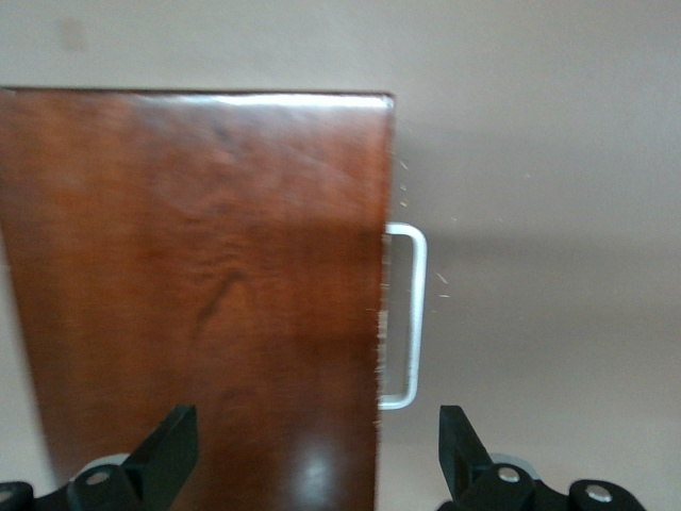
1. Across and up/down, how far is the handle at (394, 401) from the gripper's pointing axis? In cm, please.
Right by 7.6 cm; down by 15.7 cm.
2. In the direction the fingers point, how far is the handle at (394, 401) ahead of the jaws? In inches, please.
14.4 in.
